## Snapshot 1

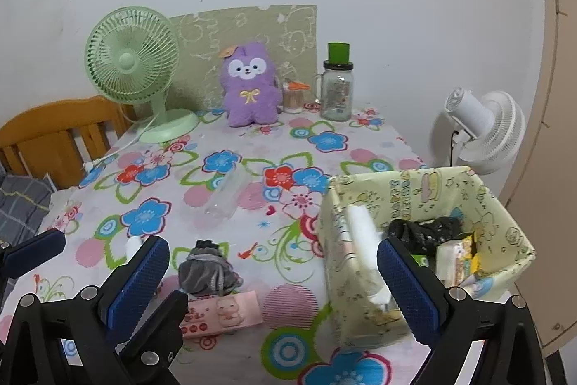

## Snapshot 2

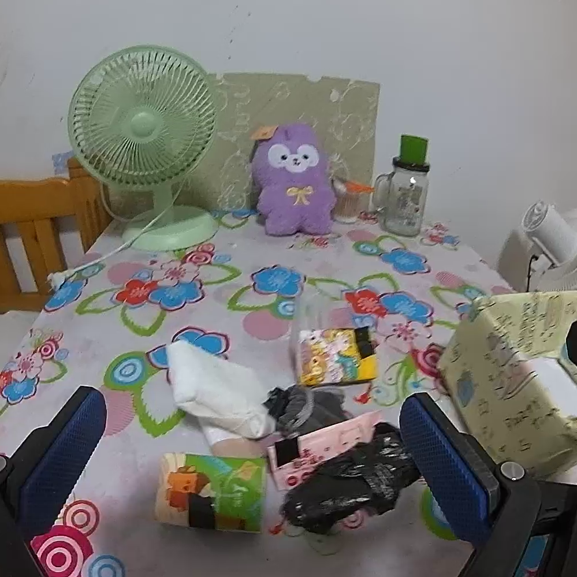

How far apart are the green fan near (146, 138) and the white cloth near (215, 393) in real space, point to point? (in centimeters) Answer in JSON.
{"answer_cm": 35.3}

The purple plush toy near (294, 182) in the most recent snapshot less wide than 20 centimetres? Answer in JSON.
{"answer": true}

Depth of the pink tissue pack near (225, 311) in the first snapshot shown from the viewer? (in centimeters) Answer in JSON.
{"answer_cm": 22.4}

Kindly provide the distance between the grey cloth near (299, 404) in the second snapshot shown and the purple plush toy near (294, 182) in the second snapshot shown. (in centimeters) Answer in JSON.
{"answer_cm": 42.9}

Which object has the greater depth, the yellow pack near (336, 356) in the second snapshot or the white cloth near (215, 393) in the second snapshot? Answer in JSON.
{"answer": "yellow pack"}

